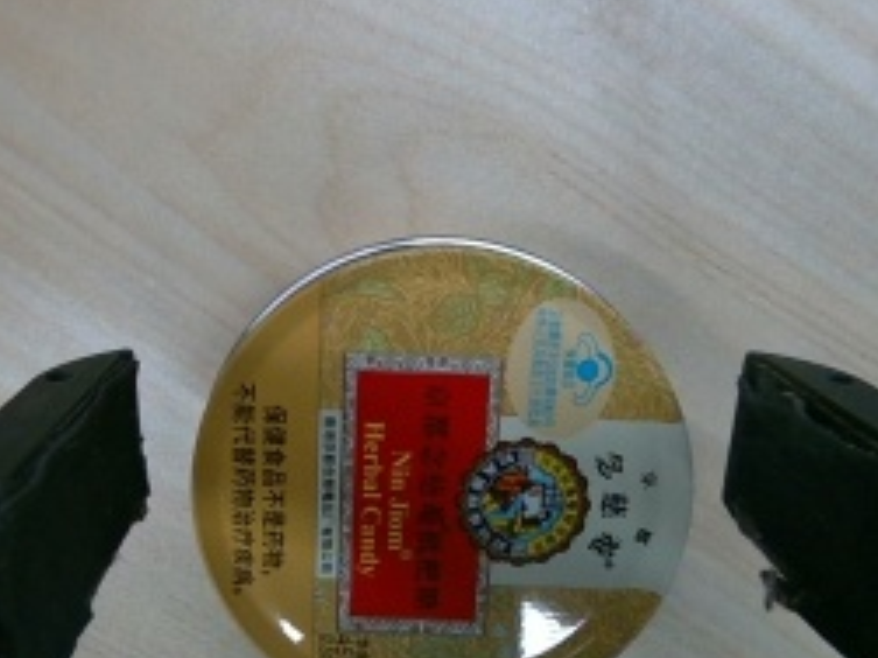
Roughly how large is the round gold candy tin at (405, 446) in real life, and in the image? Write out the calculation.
Actual size: about 7.0 cm
Edges: (268, 308), (614, 655)
Size in pixels = sqrt((614 - 268)^2 + (655 - 308)^2) = 490 px
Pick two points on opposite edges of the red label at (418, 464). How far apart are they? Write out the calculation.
Actual size: about 3.6 cm
Edges: (412, 620), (422, 371)
Size in pixels = sqrt((422 - 412)^2 + (620 - 371)^2) = 249 px
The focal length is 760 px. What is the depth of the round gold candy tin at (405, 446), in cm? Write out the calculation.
Depth = focal length * actual size / size in pixels = 760 * 7.0 / 490 = 10.9 cm
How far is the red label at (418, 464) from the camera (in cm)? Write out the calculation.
Depth = focal length * actual size / size in pixels = 760 * 3.6 / 249 = 11.0 cm
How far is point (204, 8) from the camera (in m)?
0.119
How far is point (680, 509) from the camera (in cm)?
10.6
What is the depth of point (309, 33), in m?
0.119
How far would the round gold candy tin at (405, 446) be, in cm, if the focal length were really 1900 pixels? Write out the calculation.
Depth = focal length * actual size / size in pixels = 1900 * 7.0 / 490 = 27.1 cm
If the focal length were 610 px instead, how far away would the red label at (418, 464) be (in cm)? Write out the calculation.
Depth = focal length * actual size / size in pixels = 610 * 3.6 / 249 = 8.8 cm
